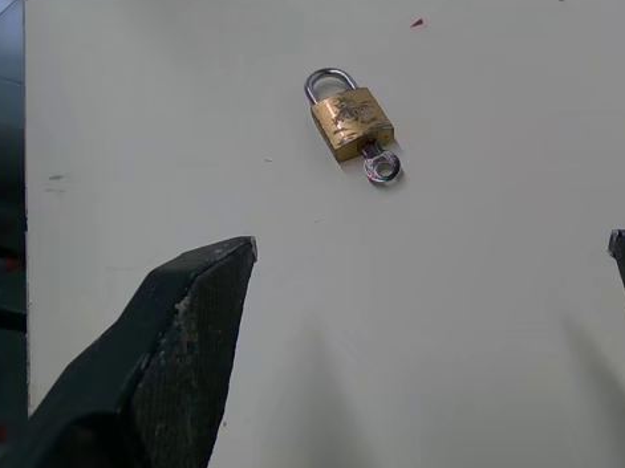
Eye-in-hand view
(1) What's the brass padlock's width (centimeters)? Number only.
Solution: 2.4
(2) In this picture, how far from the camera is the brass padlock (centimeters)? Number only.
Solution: 18.5
